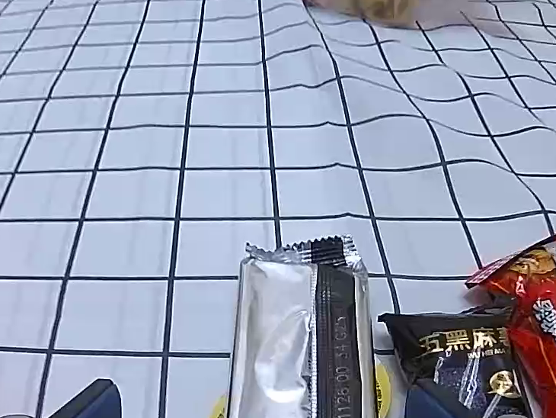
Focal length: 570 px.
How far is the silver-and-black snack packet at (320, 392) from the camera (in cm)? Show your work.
Actual size ≈ 4.5 cm
Opposite edges: (228, 394), (374, 391)
Size in pixels = √((374 - 228)² + (394 - 391)²) = 146 px
Depth = focal length × actual size / size in pixels = 570 × 4.5 / 146 = 17.6 cm
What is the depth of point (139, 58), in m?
0.379
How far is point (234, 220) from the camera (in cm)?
26.9
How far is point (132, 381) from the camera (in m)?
0.207
